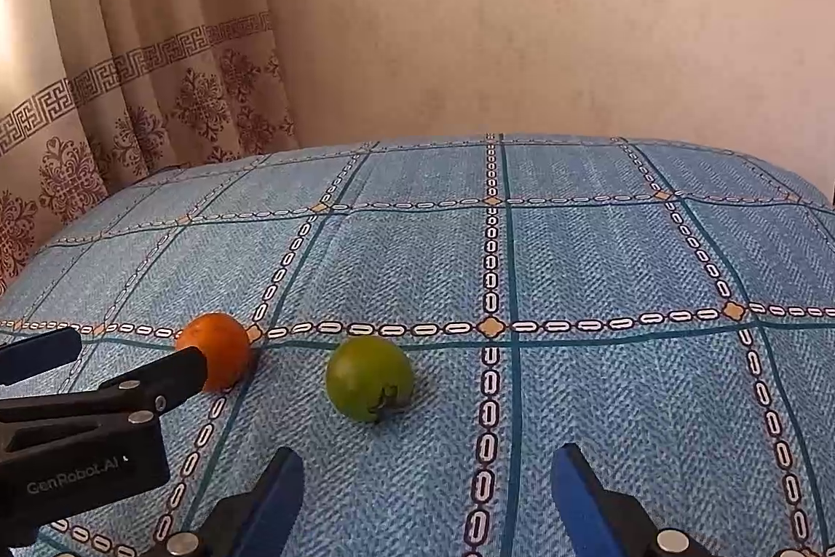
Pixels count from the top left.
[request] If paper is unrolled rightward across the image from beyond both, which of the orange at pixel (218, 348) or the green fruit at pixel (368, 378) vanishes under it second?
[reply] The green fruit
[request] Turn the picture a quarter turn clockwise: would the green fruit at pixel (368, 378) be above or below the orange at pixel (218, 348)?
[reply] Below
